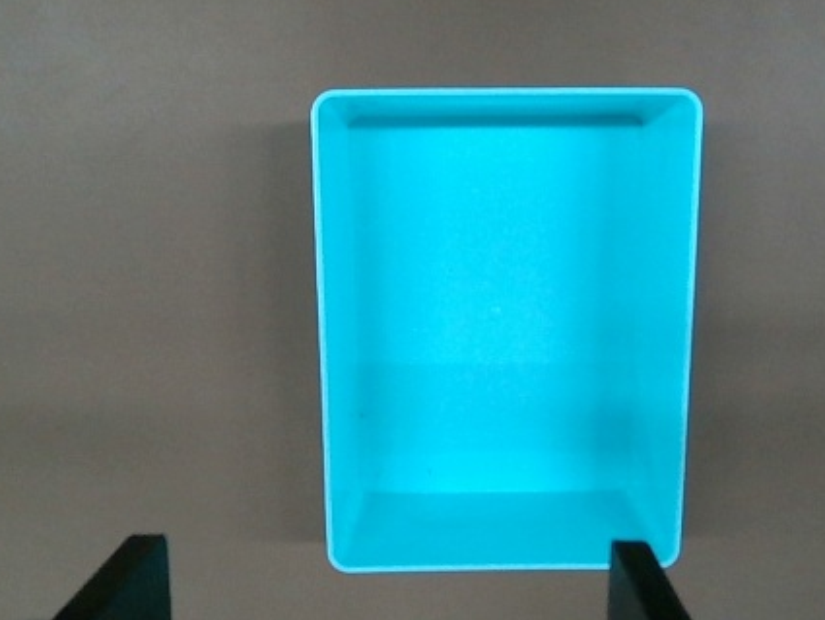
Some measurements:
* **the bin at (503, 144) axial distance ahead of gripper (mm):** 406
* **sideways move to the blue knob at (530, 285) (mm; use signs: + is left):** blue knob not visible
